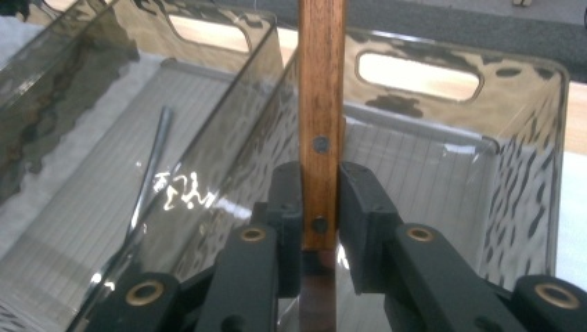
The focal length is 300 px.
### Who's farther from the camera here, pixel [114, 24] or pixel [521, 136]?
pixel [114, 24]

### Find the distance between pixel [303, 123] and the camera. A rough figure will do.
about 83 mm

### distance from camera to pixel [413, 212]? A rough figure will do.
about 217 mm

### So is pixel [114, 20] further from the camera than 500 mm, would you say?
nope

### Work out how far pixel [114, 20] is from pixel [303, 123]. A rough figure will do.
about 266 mm

